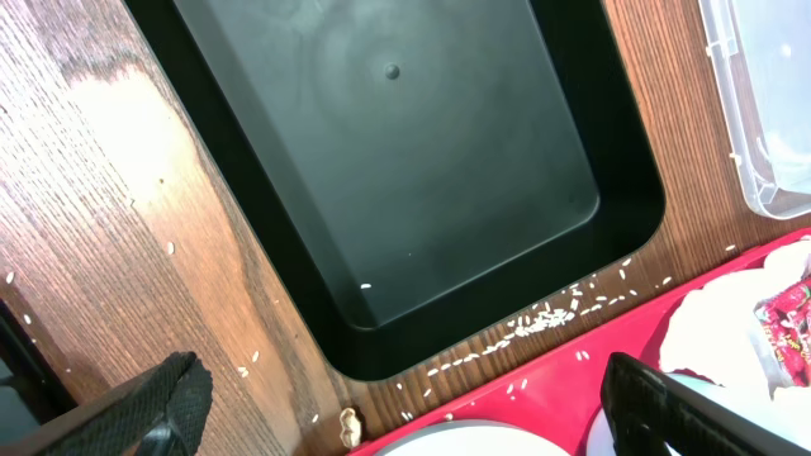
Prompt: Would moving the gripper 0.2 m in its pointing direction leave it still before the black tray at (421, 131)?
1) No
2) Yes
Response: 1

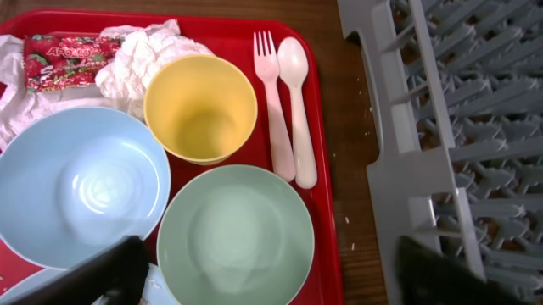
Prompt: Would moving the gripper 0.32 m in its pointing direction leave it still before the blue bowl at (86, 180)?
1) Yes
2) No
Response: 2

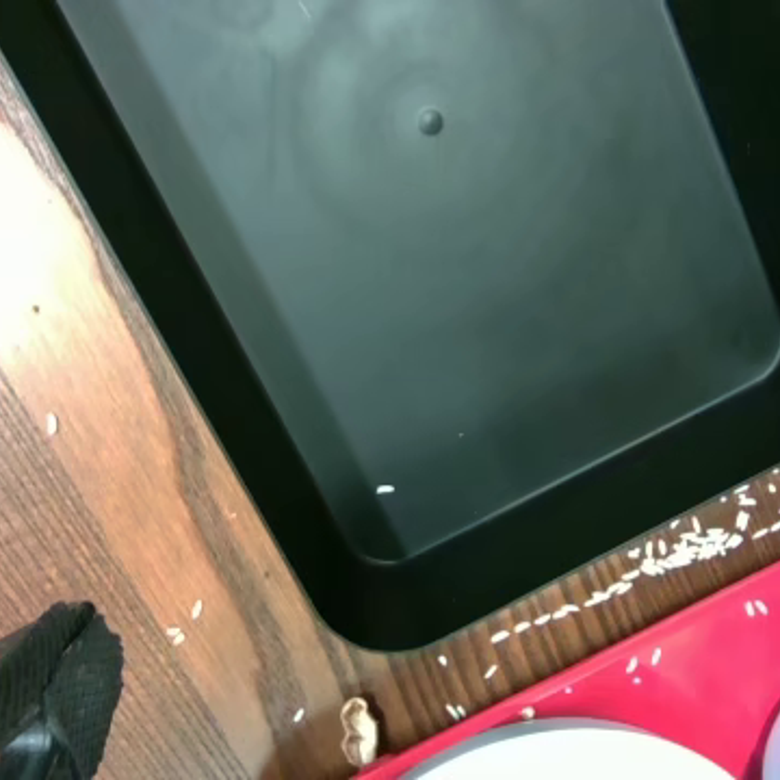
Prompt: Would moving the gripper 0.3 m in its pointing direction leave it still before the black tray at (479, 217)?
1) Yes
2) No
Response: 2

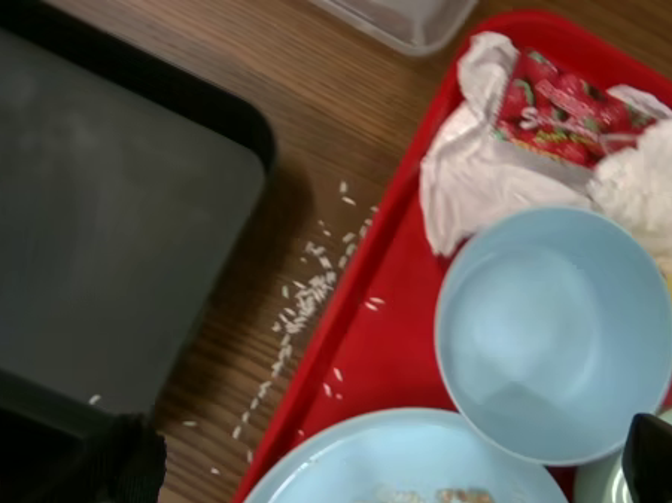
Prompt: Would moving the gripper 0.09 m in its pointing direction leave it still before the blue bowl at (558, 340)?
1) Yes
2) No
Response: 1

